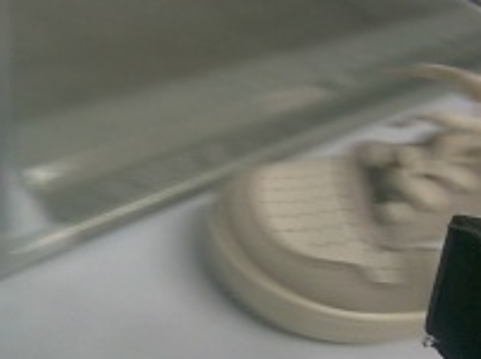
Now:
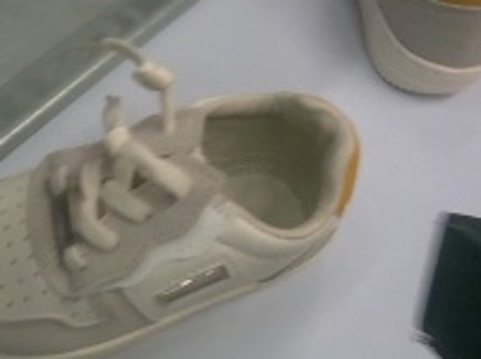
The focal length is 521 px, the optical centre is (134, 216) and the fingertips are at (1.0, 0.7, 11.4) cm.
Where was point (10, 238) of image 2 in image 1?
[320, 193]
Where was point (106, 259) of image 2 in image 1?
[424, 219]
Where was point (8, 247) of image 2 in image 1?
[318, 200]
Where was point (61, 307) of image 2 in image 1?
[367, 257]
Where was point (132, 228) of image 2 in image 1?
[454, 197]
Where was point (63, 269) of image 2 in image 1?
[377, 222]
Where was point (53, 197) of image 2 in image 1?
[366, 168]
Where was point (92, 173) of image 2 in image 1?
[413, 150]
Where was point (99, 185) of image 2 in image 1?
[420, 160]
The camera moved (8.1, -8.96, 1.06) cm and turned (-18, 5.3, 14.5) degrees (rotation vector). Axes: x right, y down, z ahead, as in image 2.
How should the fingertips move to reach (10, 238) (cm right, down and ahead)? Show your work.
Match in image 1: (320, 193)
Lens distortion: small
With the camera's turn undone = (320, 193) rotated by (18, -5.3, -14.5) degrees = (246, -18)
Parallax in y = -18 - 238 = -256 px
Pixels from centre = -18 - 216 = -234 px
Depth = (focal length · move down - pixels from centre · move ahead) / parallax = (521 · (-8.96) - (-234) · 1.06) / (-256) = (-4668.16 - (-248.04)) / (-256) = -4420.12 / (-256) = 17.3 cm
Right of the camera = (x - centre x) · depth / focal length = (10 - 134) · 17.3 / 521 = -4.1 cm
Down from the camera = (y - centre y) · depth / focal length = (238 - 216) · 17.3 / 521 = 0.7 cm
From the fingertips = (right, down, depth) - fingertips = (-4.1, 0.7, 17.3) - (1.0, 0.7, 11.4) = (-5.1, 0.0, 5.9) cm
Between the fingers? no
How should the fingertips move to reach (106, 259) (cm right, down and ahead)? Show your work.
Match in image 1: (424, 219)
Lens distortion: small
With the camera's turn undone = (424, 219) rotated by (18, -5.3, -14.5) degrees = (352, -15)
Parallax in y = -15 - 259 = -274 px
Pixels from centre = -15 - 216 = -231 px
Depth = (focal length · move down - pixels from centre · move ahead) / parallax = (521 · (-8.96) - (-231) · 1.06) / (-274) = (-4668.16 - (-244.86)) / (-274) = -4423.3 / (-274) = 16.1 cm
Right of the camera = (x - centre x) · depth / focal length = (106 - 134) · 16.1 / 521 = -0.9 cm
Down from the camera = (y - centre y) · depth / focal length = (259 - 216) · 16.1 / 521 = 1.3 cm
From the fingertips = (right, down, depth) - fingertips = (-0.9, 1.3, 16.1) - (1.0, 0.7, 11.4) = (-1.9, 0.6, 4.7) cm
Between the fingers? no
